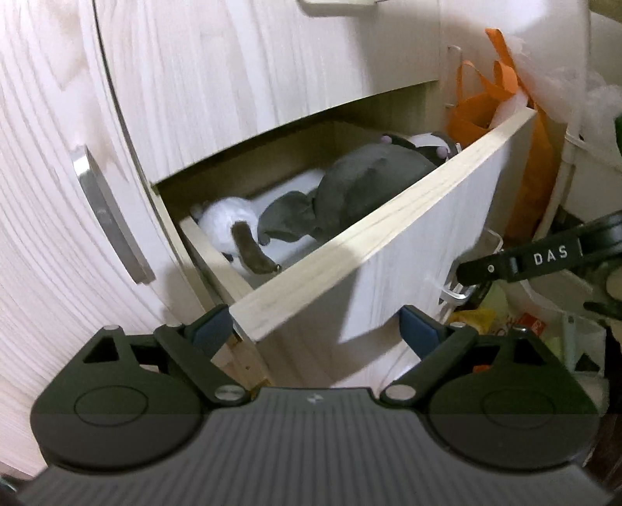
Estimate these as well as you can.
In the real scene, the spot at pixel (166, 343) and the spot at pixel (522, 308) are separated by 445mm, point to point.
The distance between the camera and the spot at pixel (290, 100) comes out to 208mm.
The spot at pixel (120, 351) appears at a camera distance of 74mm.
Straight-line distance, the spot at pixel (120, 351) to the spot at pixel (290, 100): 210mm.
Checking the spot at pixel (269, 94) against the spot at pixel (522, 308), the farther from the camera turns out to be the spot at pixel (522, 308).
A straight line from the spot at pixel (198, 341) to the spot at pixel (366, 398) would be 73mm long.
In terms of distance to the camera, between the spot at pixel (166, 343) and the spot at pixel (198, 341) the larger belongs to the spot at pixel (198, 341).
